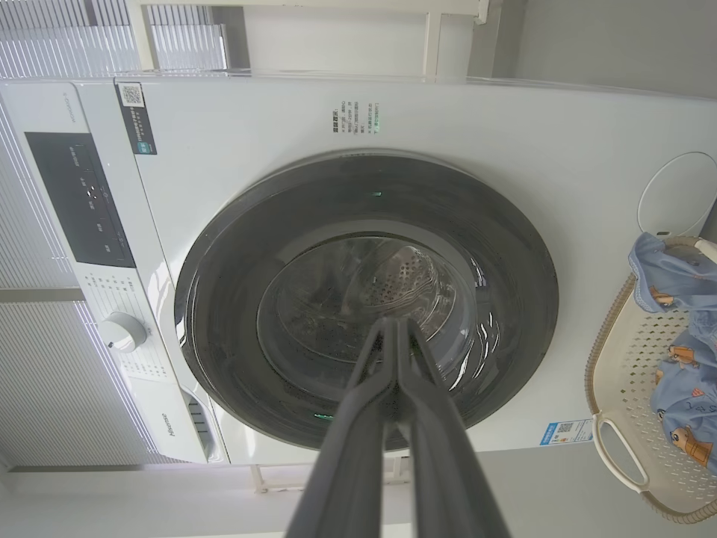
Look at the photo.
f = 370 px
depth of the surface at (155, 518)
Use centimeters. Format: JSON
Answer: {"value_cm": 158}
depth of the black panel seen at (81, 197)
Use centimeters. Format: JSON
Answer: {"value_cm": 40}
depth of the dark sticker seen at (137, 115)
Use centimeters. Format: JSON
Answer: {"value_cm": 35}
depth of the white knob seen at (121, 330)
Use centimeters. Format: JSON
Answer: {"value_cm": 48}
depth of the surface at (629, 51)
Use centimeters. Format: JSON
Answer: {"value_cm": 58}
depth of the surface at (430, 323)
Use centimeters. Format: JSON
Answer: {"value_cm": 54}
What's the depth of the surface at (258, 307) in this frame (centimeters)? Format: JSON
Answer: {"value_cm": 45}
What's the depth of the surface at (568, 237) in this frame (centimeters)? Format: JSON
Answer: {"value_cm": 43}
